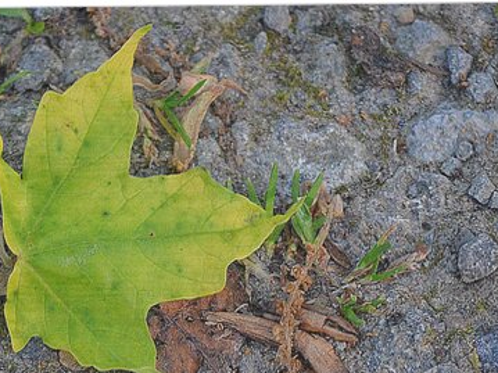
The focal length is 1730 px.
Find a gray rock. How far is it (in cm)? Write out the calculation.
Position in the image: (304, 150)
Endpoints: (235, 139), (368, 160)
Span in the image = sqrt((368 - 235)^2 + (160 - 139)^2) = 135 px
Physical span: about 3.9 cm
Depth = focal length * physical span / span in the image = 1730 * 3.9 / 135 = 50.0 cm
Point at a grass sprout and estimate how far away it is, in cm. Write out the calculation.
Position in the image: (305, 210)
Endpoints: (298, 171), (310, 244)
Span in the image = sqrt((310 - 298)^2 + (244 - 171)^2) = 74 px
Physical span: about 2.1 cm
Depth = focal length * physical span / span in the image = 1730 * 2.1 / 74 = 49.1 cm
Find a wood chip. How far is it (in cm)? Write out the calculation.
Position in the image: (301, 344)
Endpoints: (210, 312), (347, 370)
Span in the image = sqrt((347 - 210)^2 + (370 - 312)^2) = 149 px
Physical span: about 4.3 cm
Depth = focal length * physical span / span in the image = 1730 * 4.3 / 149 = 49.9 cm
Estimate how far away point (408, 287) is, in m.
0.496
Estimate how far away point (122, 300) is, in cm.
49.0
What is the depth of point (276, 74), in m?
0.507
